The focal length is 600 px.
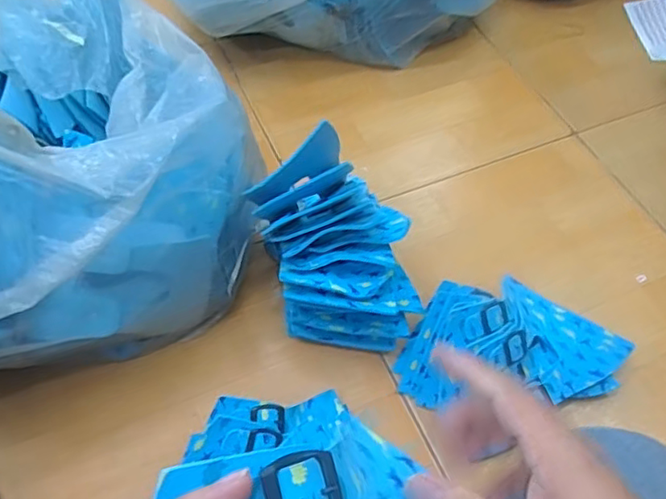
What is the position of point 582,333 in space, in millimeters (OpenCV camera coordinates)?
(265, 89, 640)

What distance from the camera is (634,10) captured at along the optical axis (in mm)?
1034

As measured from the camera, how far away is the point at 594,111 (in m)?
0.871

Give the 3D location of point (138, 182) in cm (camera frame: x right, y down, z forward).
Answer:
(-15.0, -5.2, 46.9)

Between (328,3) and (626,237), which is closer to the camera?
(626,237)

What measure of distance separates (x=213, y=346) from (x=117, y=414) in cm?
11.8

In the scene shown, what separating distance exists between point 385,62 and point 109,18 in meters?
0.418

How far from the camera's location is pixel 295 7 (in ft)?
2.750

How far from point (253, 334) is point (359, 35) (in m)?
0.476

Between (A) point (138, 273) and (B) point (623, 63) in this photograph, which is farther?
(B) point (623, 63)

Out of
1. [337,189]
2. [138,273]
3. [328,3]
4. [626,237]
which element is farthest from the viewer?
[328,3]

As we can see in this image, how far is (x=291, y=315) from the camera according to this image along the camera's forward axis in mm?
646

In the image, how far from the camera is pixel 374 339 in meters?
0.647

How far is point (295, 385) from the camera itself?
0.652m

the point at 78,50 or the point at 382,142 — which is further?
the point at 382,142

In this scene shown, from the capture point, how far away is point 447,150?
0.849 meters

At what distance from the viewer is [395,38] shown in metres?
0.892

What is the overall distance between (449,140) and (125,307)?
0.510 metres

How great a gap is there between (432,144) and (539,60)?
9.96 inches

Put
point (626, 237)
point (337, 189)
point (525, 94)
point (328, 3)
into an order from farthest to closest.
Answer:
point (525, 94), point (328, 3), point (626, 237), point (337, 189)

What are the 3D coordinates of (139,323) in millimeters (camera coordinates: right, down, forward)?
(-186, 71, 583)

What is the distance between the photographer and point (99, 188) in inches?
17.97

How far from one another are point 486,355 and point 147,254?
33.1 centimetres
